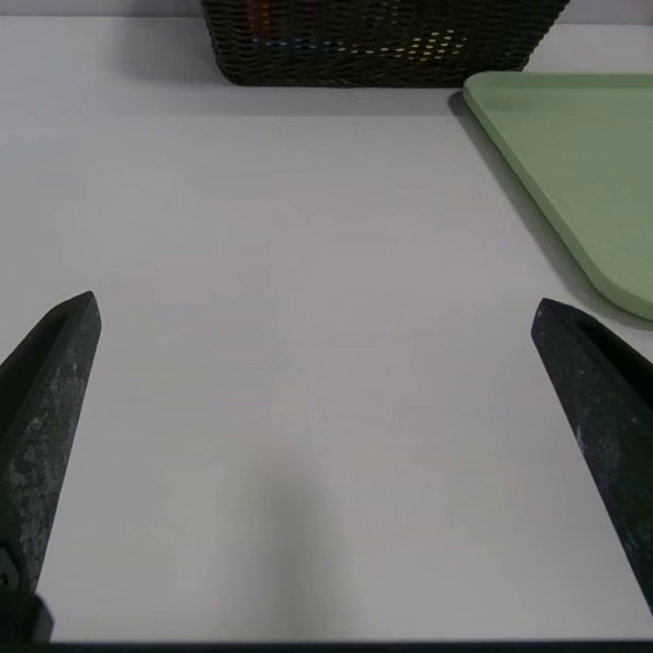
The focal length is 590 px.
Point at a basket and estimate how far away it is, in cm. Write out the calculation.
Position in the image: (288, 42)
Opposite edges: (213, 43), (537, 43)
Size in pixels = 537 - 213 = 324 px
Real size ≈ 23.6 cm
Distance from the camera = focal length · real size / size in pixels = 590 · 23.6 / 324 = 43.0 cm
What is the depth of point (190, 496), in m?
0.197
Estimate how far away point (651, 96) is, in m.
0.445
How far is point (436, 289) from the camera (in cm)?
27.8
